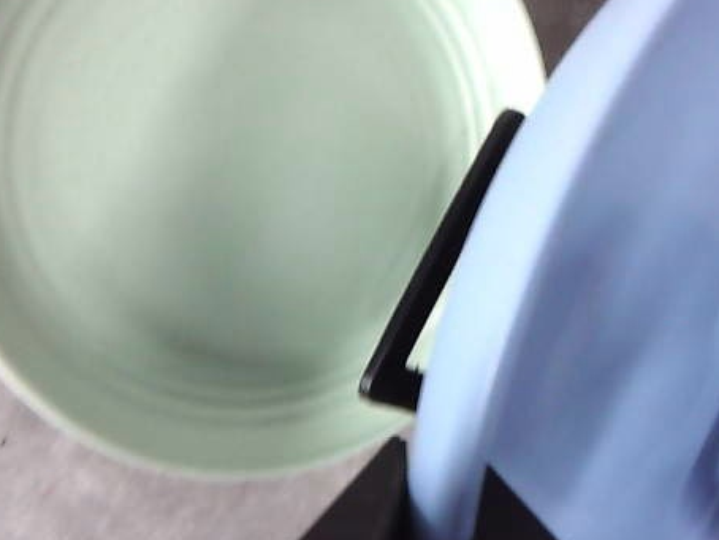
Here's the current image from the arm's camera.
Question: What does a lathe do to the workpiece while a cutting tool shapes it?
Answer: It spins it

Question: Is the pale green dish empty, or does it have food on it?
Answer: The pale green dish looks empty.

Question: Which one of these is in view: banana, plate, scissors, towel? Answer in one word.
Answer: Plate

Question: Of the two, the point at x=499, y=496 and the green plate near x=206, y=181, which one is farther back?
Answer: The green plate near x=206, y=181.

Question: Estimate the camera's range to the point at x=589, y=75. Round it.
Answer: 9 centimeters.

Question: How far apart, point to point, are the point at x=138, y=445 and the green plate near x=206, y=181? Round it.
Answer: 8 centimeters.

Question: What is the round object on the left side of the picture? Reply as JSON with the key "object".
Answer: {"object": "plate"}

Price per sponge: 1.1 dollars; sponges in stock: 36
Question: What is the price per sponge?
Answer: The price per sponge is 1.1 dollars.

